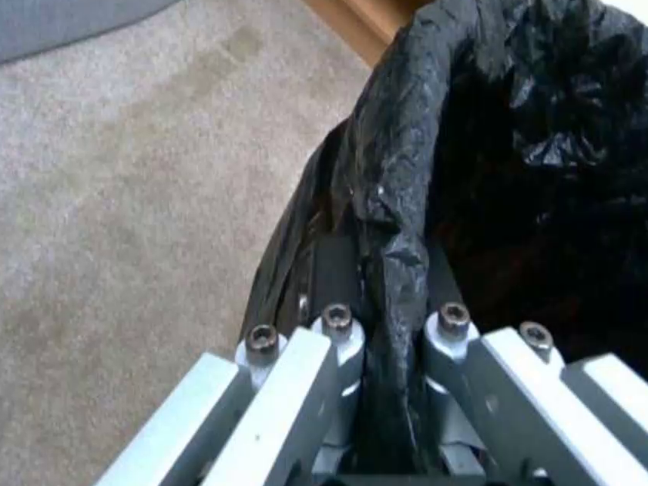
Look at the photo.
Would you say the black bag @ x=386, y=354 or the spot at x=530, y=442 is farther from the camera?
black bag @ x=386, y=354
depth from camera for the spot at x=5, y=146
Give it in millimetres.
359
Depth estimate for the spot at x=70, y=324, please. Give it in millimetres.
321
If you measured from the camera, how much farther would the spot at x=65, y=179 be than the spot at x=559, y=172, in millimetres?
170
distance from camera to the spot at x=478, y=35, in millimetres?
154
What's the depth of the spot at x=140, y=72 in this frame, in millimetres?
486
